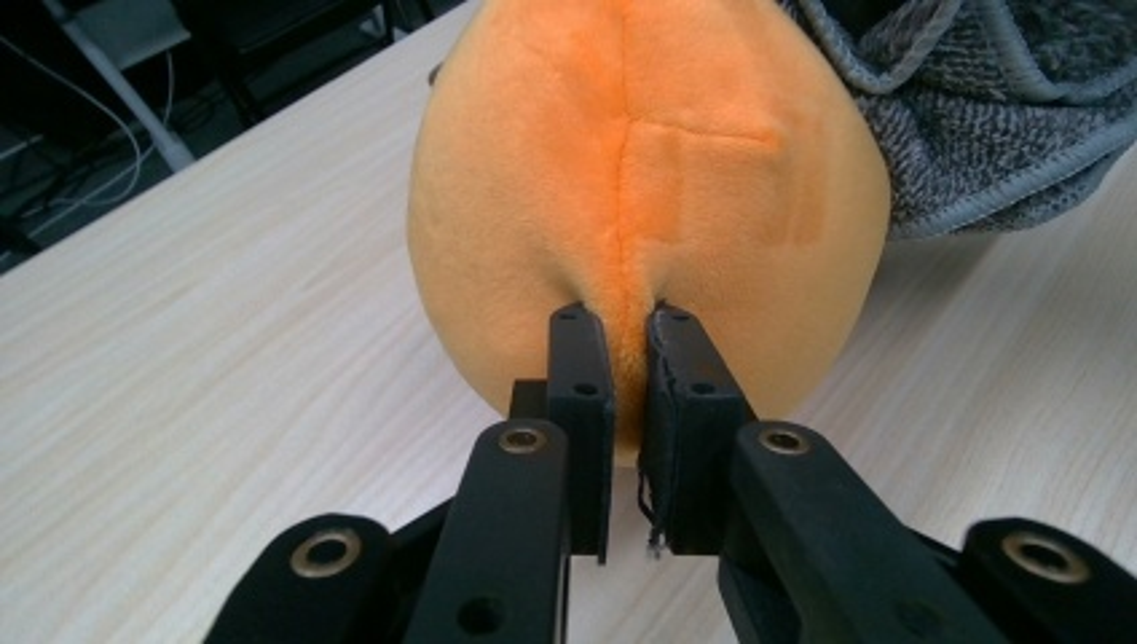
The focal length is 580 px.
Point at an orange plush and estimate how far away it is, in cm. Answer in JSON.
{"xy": [650, 167], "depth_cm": 10.0}
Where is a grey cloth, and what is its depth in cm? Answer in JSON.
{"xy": [993, 81], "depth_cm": 13.6}
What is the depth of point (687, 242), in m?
0.10
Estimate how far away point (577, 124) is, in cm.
10.0
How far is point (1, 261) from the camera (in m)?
1.38
